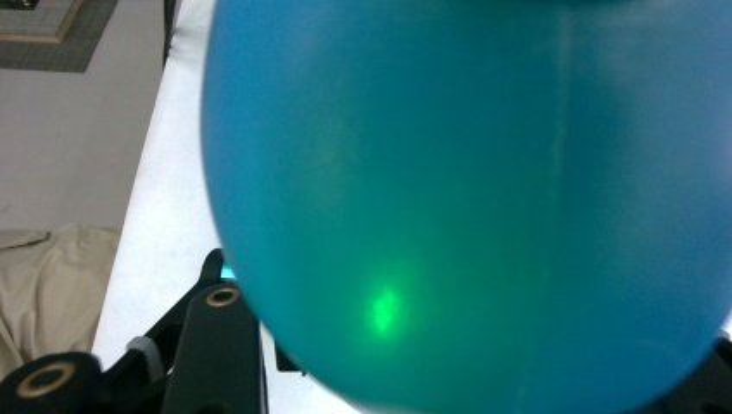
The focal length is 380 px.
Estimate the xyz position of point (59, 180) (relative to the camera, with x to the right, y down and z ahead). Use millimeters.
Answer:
(-801, -69, 975)

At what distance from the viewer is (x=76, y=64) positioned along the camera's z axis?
1.16 metres

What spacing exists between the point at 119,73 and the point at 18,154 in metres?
0.36

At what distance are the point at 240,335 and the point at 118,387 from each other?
0.02 metres

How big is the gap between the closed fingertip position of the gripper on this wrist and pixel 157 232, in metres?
0.23

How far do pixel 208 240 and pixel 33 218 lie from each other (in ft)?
3.17

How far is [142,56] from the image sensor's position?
1190 mm

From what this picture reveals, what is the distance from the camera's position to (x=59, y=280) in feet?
1.17

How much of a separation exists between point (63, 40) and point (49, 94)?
23.1cm

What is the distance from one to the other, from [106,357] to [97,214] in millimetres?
873

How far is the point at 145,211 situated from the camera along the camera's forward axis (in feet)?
0.92

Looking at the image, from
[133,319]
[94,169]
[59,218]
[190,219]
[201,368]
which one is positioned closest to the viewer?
[201,368]

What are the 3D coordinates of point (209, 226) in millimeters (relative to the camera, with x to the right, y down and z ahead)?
(-114, 15, 275)

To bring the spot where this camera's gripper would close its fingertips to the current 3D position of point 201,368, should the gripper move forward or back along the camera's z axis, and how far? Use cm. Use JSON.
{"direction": "back", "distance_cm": 5.8}

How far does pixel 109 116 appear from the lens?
42.47 inches

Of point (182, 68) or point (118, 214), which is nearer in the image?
point (182, 68)

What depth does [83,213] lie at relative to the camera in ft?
3.07

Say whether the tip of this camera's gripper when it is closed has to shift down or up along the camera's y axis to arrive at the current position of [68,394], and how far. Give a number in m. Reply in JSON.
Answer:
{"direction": "down", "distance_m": 0.017}

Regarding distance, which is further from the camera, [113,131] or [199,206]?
[113,131]

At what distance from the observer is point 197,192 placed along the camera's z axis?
0.947 feet

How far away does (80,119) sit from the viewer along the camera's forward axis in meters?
1.07

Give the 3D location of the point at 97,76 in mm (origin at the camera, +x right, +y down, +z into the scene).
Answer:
(-823, -399, 1144)

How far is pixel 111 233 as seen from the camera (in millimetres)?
406

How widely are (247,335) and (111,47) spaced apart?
149.3 centimetres

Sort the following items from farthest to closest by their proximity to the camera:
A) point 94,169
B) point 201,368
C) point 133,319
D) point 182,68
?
point 94,169, point 182,68, point 133,319, point 201,368

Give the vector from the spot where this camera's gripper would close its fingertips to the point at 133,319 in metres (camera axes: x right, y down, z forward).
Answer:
(-0.160, 0.068, 0.131)

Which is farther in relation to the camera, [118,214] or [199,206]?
[118,214]
